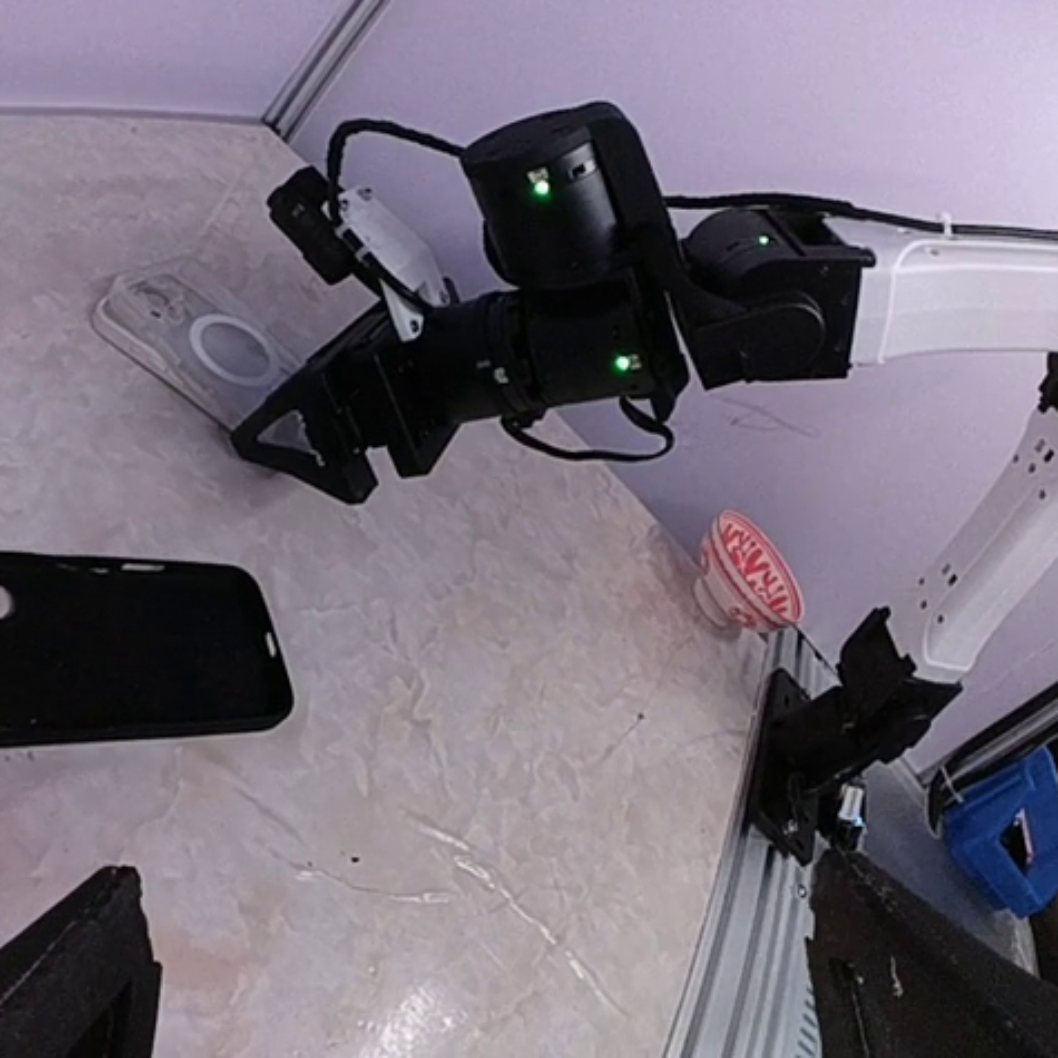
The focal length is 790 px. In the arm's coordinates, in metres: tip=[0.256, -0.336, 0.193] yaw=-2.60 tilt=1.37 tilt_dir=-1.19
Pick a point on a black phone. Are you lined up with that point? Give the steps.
Black phone: at (38, 647)
Spot straight below the gripper: (123, 1052)
Error right in the picture ≈ -0.067 m
Error up in the picture ≈ 0.131 m
Picture right, in the arm's axes = (cos(yaw), sin(yaw)) = (cos(-2.60), sin(-2.60)) = (-0.857, -0.516)
Picture up, in the arm's axes = (-sin(yaw), cos(yaw)) = (0.516, -0.857)
Move = error right × picture right + error up × picture up = -0.067 × (-0.857, -0.516) + 0.131 × (0.516, -0.857) = (0.125, -0.078) m
Goal = tip + move = (0.256, -0.336) + (0.125, -0.078) = (0.381, -0.414) m
Distance to move = √(0.125² + (-0.078)²) = 0.147 m
Lined up (within 0.02 m)? 0.147 ≥ 0.02, so no
